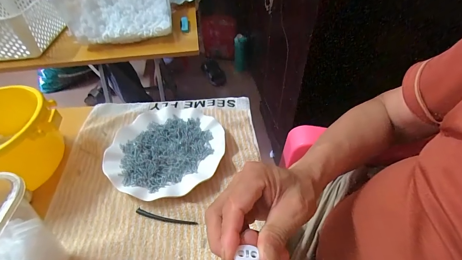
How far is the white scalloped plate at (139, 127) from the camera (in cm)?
39.5
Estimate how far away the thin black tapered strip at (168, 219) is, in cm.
32.7
